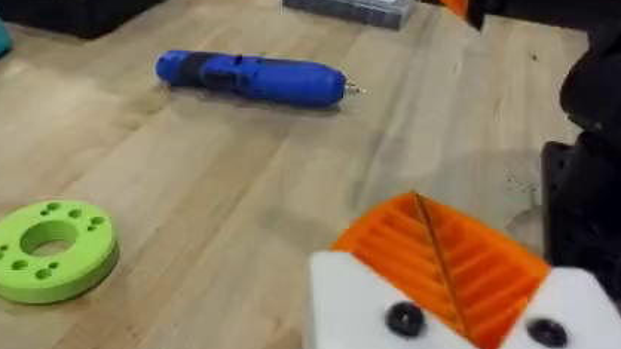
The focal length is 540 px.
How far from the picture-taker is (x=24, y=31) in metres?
0.683

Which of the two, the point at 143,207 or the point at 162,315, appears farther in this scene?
the point at 143,207

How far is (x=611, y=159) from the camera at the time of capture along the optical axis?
43.1 cm

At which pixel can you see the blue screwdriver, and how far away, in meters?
[251, 74], 0.570 meters

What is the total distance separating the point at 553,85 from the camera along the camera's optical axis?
718 mm

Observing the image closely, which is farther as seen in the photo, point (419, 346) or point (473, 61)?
point (473, 61)

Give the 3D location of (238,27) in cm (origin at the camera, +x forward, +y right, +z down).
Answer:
(76.0, -10.1, -20.5)

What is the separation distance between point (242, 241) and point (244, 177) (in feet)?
0.272

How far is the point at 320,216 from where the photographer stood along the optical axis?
0.453 metres

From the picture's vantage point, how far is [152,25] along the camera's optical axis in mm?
737

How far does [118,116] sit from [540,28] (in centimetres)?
67.9

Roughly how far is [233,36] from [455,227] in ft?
2.104

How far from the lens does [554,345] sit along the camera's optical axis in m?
0.106

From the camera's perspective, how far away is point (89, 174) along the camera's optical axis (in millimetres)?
462

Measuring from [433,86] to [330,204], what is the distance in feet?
0.918

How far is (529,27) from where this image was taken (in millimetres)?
889

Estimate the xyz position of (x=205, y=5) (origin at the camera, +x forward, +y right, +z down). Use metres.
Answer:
(0.818, -0.158, -0.255)

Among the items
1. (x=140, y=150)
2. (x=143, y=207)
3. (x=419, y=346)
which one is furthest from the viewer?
(x=140, y=150)
